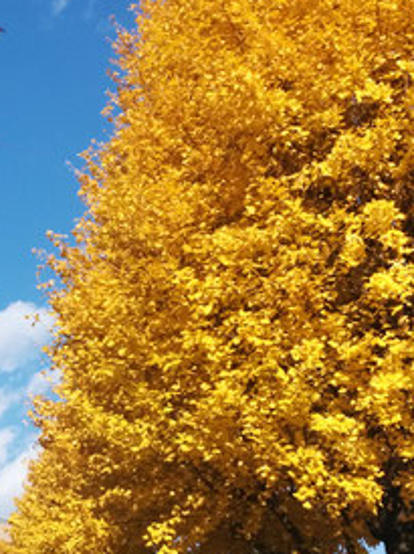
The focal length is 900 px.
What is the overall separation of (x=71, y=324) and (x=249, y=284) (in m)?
3.34

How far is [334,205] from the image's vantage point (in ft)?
24.9

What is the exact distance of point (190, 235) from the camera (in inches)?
324

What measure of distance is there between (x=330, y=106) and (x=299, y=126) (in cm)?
30

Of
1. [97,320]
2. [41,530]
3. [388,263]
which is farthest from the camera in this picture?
[41,530]

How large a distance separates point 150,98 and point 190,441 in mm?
4969

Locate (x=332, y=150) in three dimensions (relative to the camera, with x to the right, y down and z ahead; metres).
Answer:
(1.02, -1.03, 7.50)

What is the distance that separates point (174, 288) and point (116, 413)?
2.22 meters

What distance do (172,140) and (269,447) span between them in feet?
11.8

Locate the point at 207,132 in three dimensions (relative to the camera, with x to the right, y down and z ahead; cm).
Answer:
(0, -139, 879)

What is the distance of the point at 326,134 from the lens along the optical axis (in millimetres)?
8130

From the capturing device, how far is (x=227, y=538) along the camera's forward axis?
30.8 ft

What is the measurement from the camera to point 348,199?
25.5 feet

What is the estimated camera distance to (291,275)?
7.09 metres

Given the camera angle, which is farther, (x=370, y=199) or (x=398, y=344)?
(x=370, y=199)

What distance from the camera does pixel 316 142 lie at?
8089mm

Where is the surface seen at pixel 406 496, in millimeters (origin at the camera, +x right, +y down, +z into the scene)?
(1477, 1625, 6702)

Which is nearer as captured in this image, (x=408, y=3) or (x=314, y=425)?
(x=314, y=425)

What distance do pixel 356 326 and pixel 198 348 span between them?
1295mm

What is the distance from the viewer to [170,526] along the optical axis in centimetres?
829

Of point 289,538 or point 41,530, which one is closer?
point 289,538

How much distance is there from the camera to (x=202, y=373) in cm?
785

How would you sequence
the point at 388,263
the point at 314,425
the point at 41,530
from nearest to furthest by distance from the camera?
the point at 314,425
the point at 388,263
the point at 41,530
